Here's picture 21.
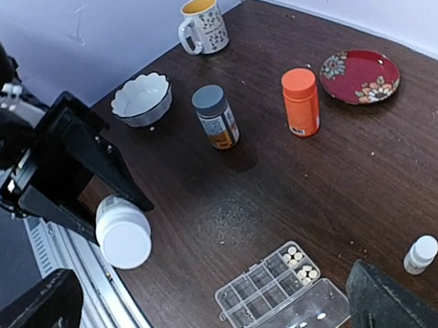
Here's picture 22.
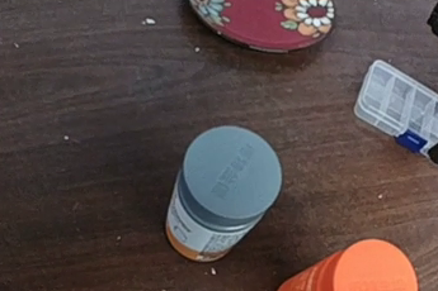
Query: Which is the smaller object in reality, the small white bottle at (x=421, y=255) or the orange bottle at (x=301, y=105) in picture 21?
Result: the small white bottle
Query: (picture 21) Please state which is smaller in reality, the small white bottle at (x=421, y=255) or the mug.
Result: the small white bottle
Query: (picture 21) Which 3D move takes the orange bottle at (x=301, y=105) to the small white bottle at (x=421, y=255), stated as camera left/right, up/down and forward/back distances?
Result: right: 9.8 cm; down: 17.4 cm; back: 18.9 cm
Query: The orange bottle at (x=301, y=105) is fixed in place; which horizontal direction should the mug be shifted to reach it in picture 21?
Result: right
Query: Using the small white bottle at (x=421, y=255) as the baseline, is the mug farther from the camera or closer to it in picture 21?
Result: farther
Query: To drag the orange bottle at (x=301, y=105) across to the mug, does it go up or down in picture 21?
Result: up
